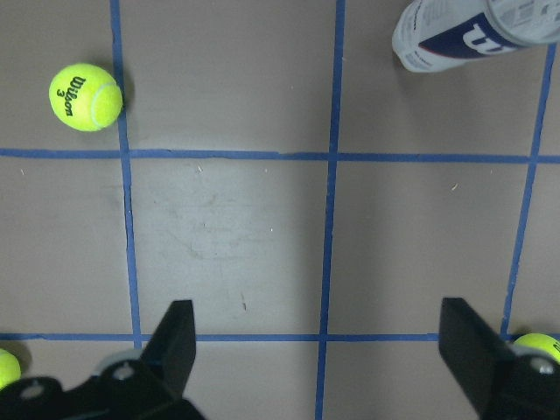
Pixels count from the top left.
Could you estimate how far pixel column 44, row 388 is from the camera (inches)?
3.7 inches.
What's the camera depth reading for pixel column 425, row 228 (inches)?
20.0 inches.
Out of pixel column 332, row 385 and pixel column 186, row 149, which is closer in?
Pixel column 186, row 149.
How far off is pixel column 142, row 196 from whoever took this picture (inches)?
19.2 inches.
